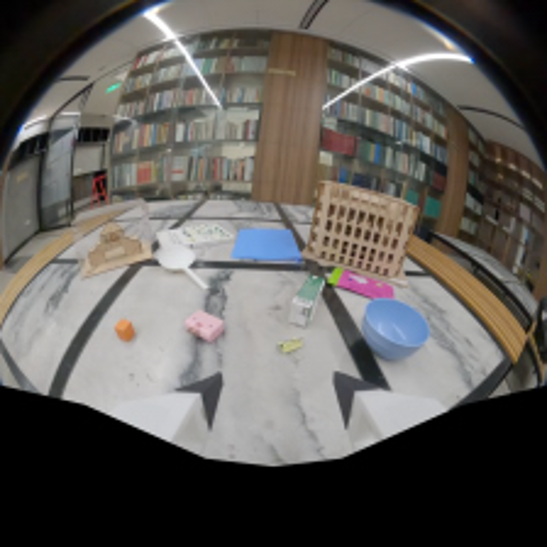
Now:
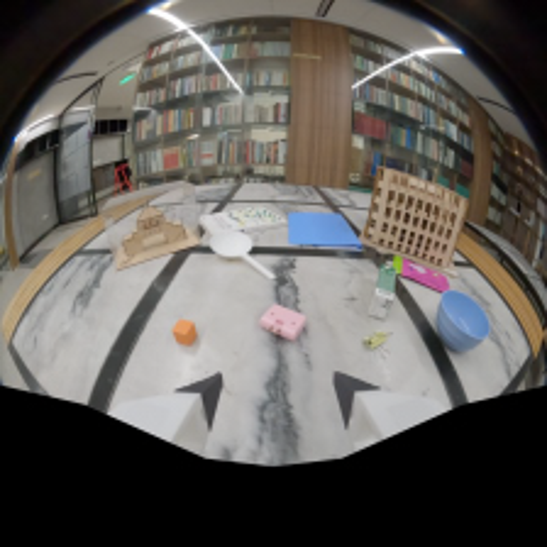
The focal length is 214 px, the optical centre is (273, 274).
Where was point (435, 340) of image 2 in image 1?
[364, 348]
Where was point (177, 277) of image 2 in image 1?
[128, 286]
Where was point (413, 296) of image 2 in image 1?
[346, 305]
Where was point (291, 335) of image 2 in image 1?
[207, 336]
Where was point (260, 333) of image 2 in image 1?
[184, 334]
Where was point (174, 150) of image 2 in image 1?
[147, 164]
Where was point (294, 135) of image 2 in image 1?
[261, 152]
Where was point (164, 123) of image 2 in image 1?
[140, 137]
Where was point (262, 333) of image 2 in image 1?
[186, 334]
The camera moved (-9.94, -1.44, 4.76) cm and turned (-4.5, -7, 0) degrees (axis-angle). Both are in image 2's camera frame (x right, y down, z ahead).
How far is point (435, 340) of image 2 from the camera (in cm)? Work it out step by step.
Same point in image 1: (364, 348)
Lens distortion: too large to triangulate
Depth by eye ~ 31.6 cm
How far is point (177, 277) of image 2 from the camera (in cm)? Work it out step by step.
Same point in image 1: (128, 286)
Lens distortion: too large to triangulate
Depth by eye ~ 47.9 cm
